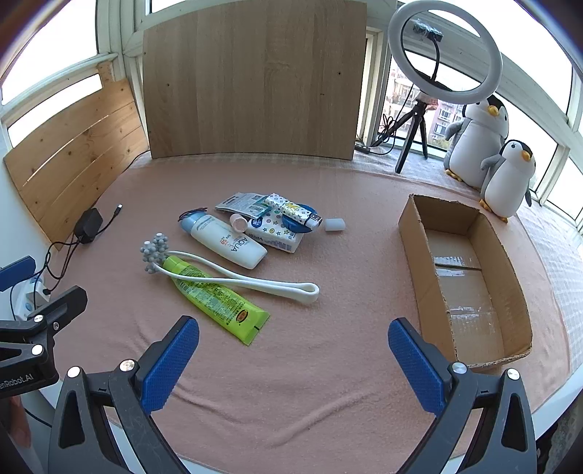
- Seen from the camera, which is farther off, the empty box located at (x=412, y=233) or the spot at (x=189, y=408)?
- The empty box located at (x=412, y=233)
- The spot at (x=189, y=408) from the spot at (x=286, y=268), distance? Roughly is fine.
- 8 inches
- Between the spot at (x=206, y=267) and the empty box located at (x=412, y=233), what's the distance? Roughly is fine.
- 12 inches
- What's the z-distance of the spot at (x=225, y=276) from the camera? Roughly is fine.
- 11 inches
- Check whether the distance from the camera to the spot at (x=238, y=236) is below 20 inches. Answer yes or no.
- Yes
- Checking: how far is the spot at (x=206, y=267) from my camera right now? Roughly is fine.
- 12 inches
